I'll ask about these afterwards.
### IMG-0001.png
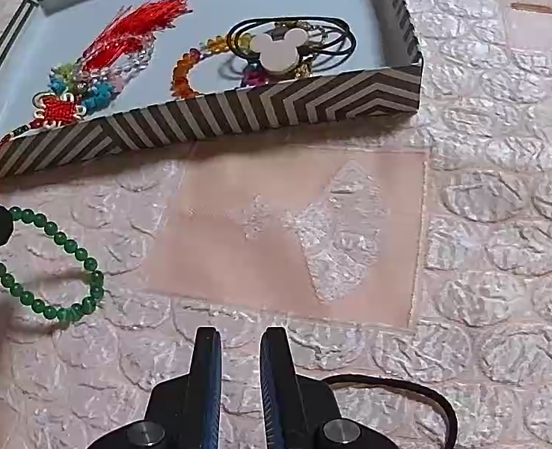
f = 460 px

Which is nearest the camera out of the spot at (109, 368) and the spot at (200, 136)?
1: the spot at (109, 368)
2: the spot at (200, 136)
1
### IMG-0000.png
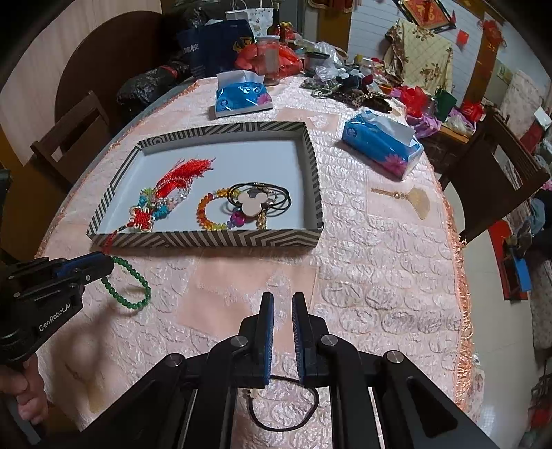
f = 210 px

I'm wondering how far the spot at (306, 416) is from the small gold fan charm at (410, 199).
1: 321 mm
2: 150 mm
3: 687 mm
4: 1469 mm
1
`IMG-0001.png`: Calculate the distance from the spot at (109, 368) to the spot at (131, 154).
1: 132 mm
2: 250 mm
1
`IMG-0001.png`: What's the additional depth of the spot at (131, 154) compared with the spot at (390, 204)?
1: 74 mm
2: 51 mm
2
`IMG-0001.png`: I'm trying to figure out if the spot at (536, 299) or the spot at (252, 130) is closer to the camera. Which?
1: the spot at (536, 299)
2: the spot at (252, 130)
1
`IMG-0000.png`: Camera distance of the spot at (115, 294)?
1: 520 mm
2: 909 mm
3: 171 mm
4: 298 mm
3
